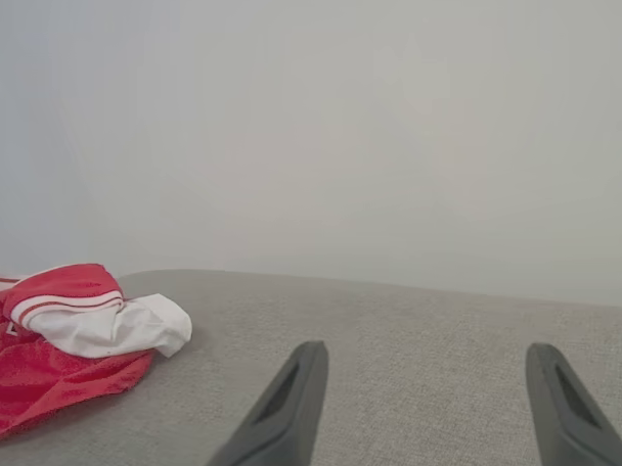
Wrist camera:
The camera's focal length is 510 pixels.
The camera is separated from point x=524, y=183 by 52 cm.
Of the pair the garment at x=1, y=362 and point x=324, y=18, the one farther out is point x=324, y=18.
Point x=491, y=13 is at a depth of 49 cm.
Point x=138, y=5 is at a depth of 74 cm.
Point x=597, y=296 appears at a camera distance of 51 cm.
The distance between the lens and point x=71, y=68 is 86 cm.
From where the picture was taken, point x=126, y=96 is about 81 cm away.
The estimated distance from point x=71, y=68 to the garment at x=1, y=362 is 59 cm.
